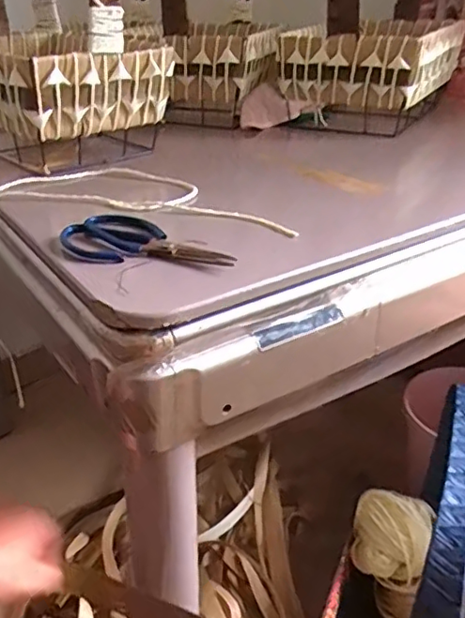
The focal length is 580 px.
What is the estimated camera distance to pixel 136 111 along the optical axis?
0.776 metres

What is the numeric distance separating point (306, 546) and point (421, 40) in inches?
36.75

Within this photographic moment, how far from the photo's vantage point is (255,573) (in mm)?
1107

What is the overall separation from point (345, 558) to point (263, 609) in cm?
18.3

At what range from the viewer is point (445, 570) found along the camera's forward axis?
651 millimetres

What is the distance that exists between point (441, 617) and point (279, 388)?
311mm

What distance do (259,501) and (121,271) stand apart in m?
0.816

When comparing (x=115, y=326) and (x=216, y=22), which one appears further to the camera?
(x=216, y=22)

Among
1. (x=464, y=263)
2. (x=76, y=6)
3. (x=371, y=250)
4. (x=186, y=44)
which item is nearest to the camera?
(x=371, y=250)

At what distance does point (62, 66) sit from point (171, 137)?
355mm

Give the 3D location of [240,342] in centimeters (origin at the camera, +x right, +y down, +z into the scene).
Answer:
(0.6, 2.8, 50.3)

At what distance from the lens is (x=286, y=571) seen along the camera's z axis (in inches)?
44.75

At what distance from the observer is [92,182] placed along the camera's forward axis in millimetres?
746

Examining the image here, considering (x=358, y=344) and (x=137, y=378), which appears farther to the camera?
(x=358, y=344)

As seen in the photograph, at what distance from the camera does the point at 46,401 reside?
1.493 m

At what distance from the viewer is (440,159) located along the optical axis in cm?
106.6

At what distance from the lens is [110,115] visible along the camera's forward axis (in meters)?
0.745

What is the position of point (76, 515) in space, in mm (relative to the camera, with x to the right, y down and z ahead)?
(-326, 429, 1227)

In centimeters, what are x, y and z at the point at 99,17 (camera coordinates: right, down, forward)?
(-16.0, -35.1, 66.3)

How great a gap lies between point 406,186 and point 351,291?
451 mm

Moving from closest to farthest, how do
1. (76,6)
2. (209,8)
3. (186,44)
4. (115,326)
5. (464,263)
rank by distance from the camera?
1. (115,326)
2. (464,263)
3. (186,44)
4. (76,6)
5. (209,8)

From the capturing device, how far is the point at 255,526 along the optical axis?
1.153 metres
